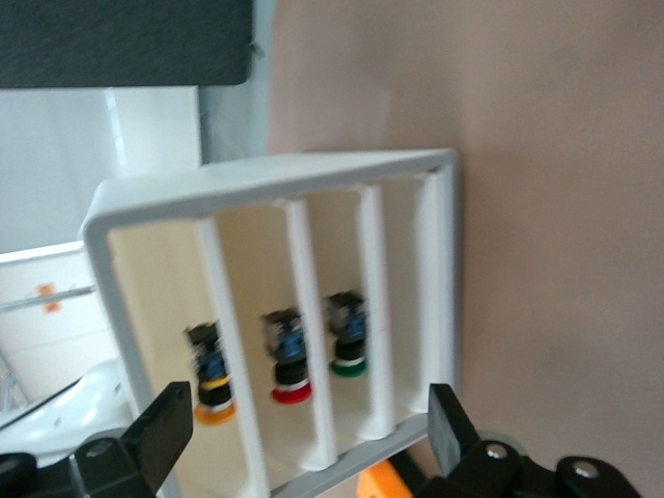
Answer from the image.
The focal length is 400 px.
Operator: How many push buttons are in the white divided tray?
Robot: There are three push buttons in the tray.
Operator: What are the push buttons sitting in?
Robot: They are in a white tray with dividers that split it into compartments.
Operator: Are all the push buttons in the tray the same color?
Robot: No, their colors differ.
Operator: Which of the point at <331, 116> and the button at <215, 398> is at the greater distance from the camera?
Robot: point at <331, 116>
